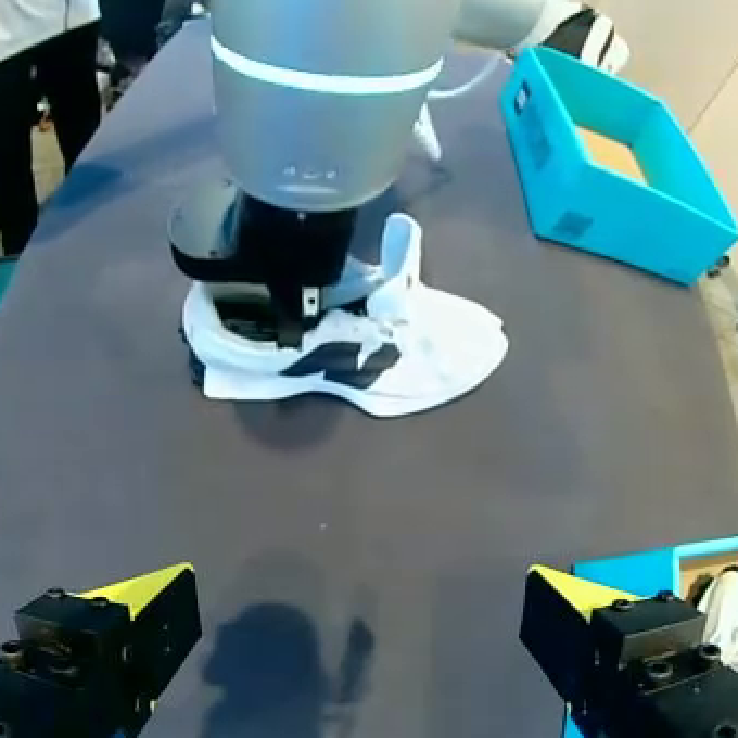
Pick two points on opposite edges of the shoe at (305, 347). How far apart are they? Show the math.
Physical size ~ 24.4 cm
Opposite edges: (200, 384), (455, 297)
Size in the image = sqrt((455 - 200)**2 + (384 - 297)**2) = 269 px
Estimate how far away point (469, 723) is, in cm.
33.0
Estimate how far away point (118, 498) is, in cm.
35.5
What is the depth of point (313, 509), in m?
0.382
